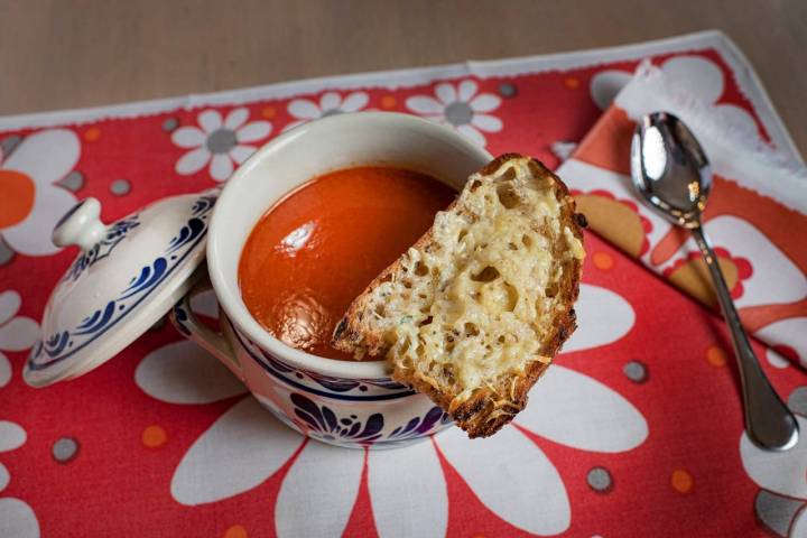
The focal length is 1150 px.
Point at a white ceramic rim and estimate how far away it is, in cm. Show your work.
Position in the image: (237, 303)
Endpoints: (259, 345), (371, 112)
Size in the image = √((371 - 259)² + (345 - 112)²) = 259 px
Real size ≈ 9.7 cm
Distance from the camera = focal length · real size / size in the image = 1150 · 9.7 / 259 = 43.1 cm
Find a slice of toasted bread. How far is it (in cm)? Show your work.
Position in the image: (479, 295)
Endpoints: (418, 389), (555, 176)
Size in the image = √((555 - 418)² + (389 - 176)²) = 253 px
Real size ≈ 9.5 cm
Distance from the camera = focal length · real size / size in the image = 1150 · 9.5 / 253 = 43.2 cm
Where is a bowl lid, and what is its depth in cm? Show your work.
Position in the image: (117, 280)
Endpoints: (27, 381), (215, 188)
Size in the image = √((215 - 27)² + (381 - 188)²) = 269 px
Real size ≈ 10.9 cm
Distance from the camera = focal length · real size / size in the image = 1150 · 10.9 / 269 = 46.6 cm
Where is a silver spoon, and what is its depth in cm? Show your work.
Position in the image: (682, 206)
Endpoints: (648, 116), (782, 448)
Size in the image = √((782 - 648)² + (448 - 116)²) = 358 px
Real size ≈ 17.8 cm
Distance from the camera = focal length · real size / size in the image = 1150 · 17.8 / 358 = 57.2 cm
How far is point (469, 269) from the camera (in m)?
0.439
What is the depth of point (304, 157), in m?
0.499
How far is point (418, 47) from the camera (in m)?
0.690
